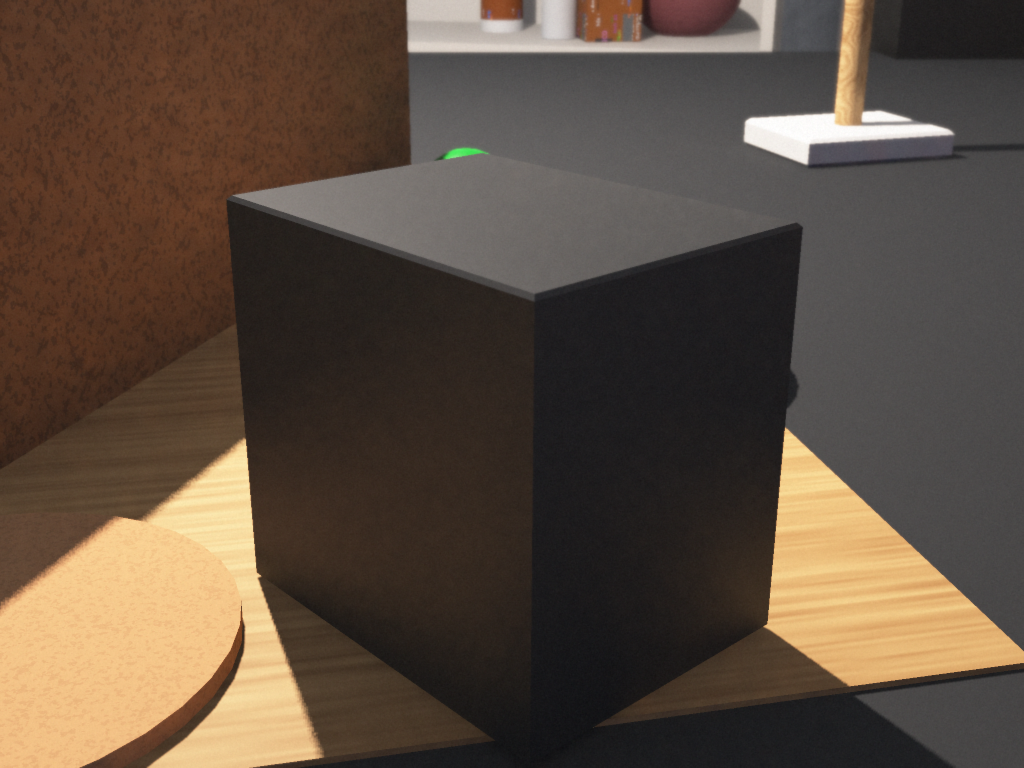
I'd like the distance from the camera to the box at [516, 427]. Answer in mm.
The distance between the camera and the box at [516, 427] comes out to 187 millimeters.
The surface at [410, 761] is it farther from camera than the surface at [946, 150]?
No.
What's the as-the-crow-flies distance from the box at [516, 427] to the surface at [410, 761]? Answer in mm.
distance from the box at [516, 427] to the surface at [410, 761] is roughly 64 millimeters
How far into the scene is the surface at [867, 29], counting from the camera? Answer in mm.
Seen from the camera, the surface at [867, 29] lies at a depth of 674 millimeters.
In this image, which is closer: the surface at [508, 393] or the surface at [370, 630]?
Measured from the camera, the closer of the surface at [508, 393] and the surface at [370, 630] is the surface at [508, 393].
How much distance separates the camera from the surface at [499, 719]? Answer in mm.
From the viewpoint of this photo, the surface at [499, 719] is 209 millimeters away.
